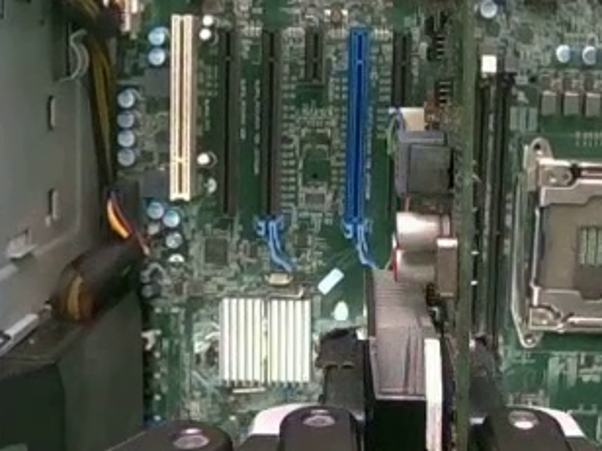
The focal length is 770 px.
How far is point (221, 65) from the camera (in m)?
0.361
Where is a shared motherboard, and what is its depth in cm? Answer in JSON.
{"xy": [311, 143], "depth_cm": 36.8}
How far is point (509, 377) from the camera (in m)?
0.378
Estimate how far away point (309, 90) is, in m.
0.366
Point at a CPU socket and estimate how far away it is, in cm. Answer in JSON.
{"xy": [589, 256], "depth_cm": 37.1}
